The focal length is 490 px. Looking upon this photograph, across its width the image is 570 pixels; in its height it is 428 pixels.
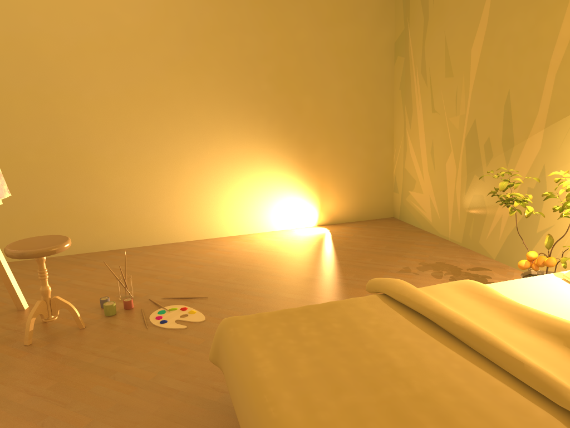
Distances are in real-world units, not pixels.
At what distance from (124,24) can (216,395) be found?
3338 mm

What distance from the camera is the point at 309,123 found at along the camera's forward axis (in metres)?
4.89

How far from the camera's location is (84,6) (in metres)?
4.12

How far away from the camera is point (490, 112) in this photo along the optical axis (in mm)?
3734

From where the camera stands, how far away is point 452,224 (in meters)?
4.35

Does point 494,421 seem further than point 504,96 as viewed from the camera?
No

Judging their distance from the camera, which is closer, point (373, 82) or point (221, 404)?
point (221, 404)

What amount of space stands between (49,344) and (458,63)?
3.61 m

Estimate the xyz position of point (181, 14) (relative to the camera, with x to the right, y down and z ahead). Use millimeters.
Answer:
(-909, -1758, 4348)

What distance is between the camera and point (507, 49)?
3499 millimetres

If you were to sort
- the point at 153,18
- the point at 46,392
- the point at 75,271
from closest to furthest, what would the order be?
the point at 46,392, the point at 75,271, the point at 153,18

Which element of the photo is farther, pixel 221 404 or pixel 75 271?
pixel 75 271

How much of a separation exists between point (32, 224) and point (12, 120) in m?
0.90

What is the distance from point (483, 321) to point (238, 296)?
1.82 metres

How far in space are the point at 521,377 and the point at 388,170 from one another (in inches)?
154

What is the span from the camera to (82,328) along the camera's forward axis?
2963mm

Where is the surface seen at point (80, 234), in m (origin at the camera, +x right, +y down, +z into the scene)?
(-1.85, 0.18, 4.48)

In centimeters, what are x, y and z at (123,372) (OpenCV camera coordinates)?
(-80, 79, 245)

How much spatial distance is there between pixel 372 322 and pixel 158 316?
1.62 meters

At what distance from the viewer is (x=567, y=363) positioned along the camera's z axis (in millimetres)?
1585

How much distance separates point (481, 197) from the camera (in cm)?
394

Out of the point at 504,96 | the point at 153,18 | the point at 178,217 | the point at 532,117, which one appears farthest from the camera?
the point at 178,217

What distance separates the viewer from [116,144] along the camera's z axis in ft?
14.5
